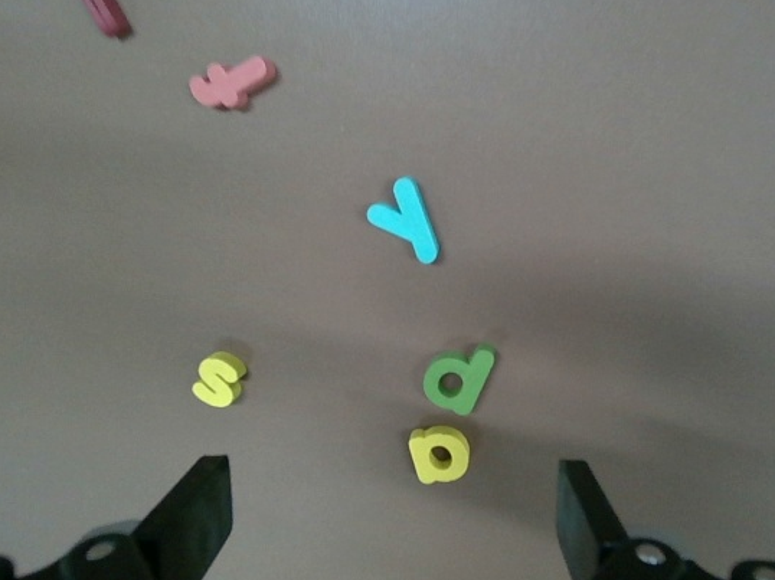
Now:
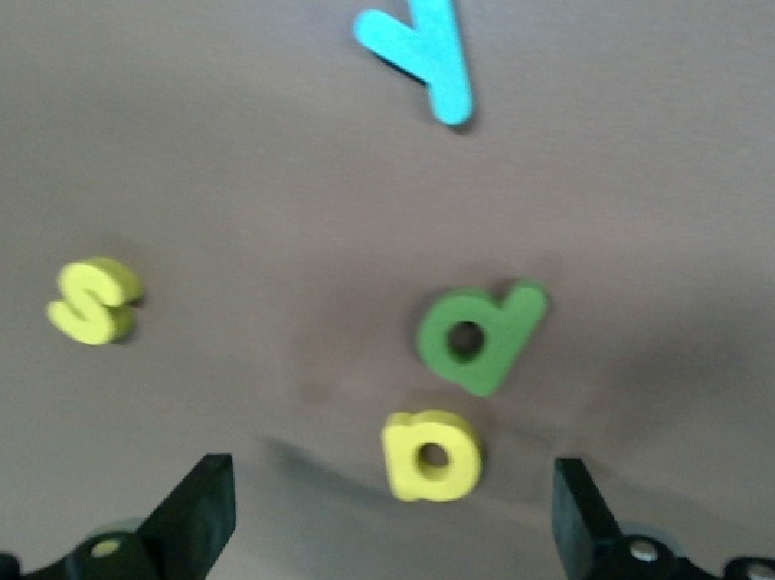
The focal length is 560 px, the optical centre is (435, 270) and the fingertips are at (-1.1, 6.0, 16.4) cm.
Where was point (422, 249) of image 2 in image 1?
[419, 332]
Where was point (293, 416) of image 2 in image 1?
[350, 438]
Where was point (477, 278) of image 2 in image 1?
[454, 345]
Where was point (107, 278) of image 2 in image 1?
[226, 365]
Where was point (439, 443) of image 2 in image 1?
[443, 445]
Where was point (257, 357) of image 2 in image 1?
[323, 404]
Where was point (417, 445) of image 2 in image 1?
[429, 448]
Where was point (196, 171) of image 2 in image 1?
[277, 297]
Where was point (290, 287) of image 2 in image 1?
[340, 360]
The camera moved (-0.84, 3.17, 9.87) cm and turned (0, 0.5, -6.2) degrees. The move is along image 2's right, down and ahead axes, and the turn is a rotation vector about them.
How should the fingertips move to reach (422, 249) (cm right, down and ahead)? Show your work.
Match in image 1: (419, 332)
Lens distortion: small
With the camera's turn undone = (419, 332) rotated by (0, -0.5, 6.2) degrees = (408, 330)
Parallax in y = 330 - 249 = 81 px
Pixels from centre = 330 - 270 = 60 px
Depth = (focal length * move down - pixels from centre * move ahead) / parallax = (560 * 3.17 - 60 * 9.87) / 81 = (1775.2 - 592.2) / 81 = 1183 / 81 = 14.6 cm
Right of the camera = (x - centre x) * depth / focal length = (422 - 435) * 14.6 / 560 = -0.3 cm
Down from the camera = (y - centre y) * depth / focal length = (249 - 270) * 14.6 / 560 = -0.5 cm
From the fingertips = (right, down, depth) - fingertips = (-0.3, -0.5, 14.6) - (-1.1, 6.0, 16.4) = (0.8, -6.5, -1.8) cm
Would the fingertips close on that exact spot? no
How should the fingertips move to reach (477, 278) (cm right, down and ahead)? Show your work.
Match in image 1: (454, 345)
Lens distortion: small
With the camera's turn undone = (454, 345) rotated by (0, -0.5, 6.2) degrees = (441, 346)
Parallax in y = 346 - 278 = 68 px
Pixels from centre = 346 - 270 = 76 px
Depth = (focal length * move down - pixels from centre * move ahead) / parallax = (560 * 3.17 - 76 * 9.87) / 68 = (1775.2 - 750.12) / 68 = 1025.08 / 68 = 15.1 cm
Right of the camera = (x - centre x) * depth / focal length = (477 - 435) * 15.1 / 560 = 1.1 cm
Down from the camera = (y - centre y) * depth / focal length = (278 - 270) * 15.1 / 560 = 0.2 cm
From the fingertips = (right, down, depth) - fingertips = (1.1, 0.2, 15.1) - (-1.1, 6.0, 16.4) = (2.2, -5.8, -1.3) cm
Would the fingertips close on that exact spot? no
